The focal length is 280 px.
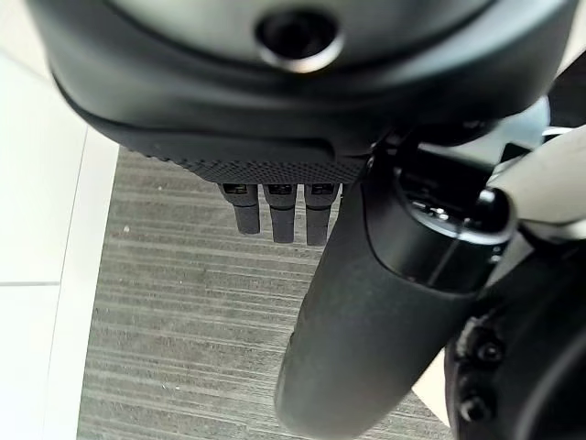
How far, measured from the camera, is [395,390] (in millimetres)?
79

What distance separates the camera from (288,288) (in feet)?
1.883

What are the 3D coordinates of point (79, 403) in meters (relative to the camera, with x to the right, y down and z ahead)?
(-0.485, 0.368, 0.587)

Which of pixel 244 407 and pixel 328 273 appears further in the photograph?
pixel 244 407

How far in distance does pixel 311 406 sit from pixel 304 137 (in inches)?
3.28

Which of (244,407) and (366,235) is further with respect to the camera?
(244,407)

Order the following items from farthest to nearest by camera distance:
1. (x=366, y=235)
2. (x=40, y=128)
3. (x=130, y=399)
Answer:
(x=130, y=399)
(x=40, y=128)
(x=366, y=235)

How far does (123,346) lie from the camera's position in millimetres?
596

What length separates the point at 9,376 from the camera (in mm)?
487

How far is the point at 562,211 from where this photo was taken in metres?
0.073

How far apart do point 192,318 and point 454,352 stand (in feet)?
1.980

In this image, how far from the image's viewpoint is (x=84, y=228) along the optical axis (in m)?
0.612

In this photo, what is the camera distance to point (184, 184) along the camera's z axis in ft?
2.154

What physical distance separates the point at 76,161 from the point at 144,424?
0.556 metres

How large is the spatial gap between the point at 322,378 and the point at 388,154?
0.066 metres

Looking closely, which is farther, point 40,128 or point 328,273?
point 40,128

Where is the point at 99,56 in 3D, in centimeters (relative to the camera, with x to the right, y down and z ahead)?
(-3.5, -3.0, 4.7)

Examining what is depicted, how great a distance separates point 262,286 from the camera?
1.928ft

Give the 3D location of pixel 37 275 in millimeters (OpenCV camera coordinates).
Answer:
(-512, 85, 524)

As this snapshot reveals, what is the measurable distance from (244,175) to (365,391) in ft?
0.243

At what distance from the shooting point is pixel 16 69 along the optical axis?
0.450 meters

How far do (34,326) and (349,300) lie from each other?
2.368ft

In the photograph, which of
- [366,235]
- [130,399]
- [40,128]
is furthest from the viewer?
[130,399]
